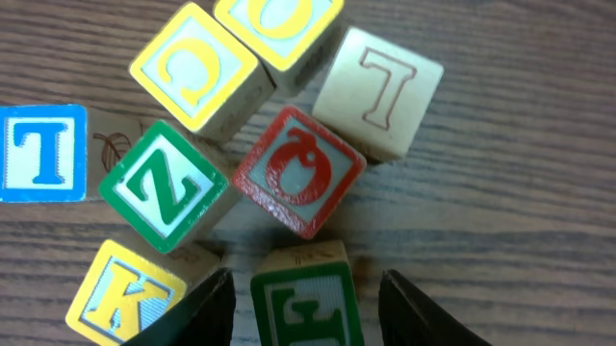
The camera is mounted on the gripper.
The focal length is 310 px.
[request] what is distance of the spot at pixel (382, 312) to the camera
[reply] 9.1 centimetres
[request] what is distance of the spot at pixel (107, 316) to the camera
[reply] 9.3 centimetres
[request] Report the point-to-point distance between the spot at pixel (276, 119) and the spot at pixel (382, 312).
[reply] 6.5 centimetres
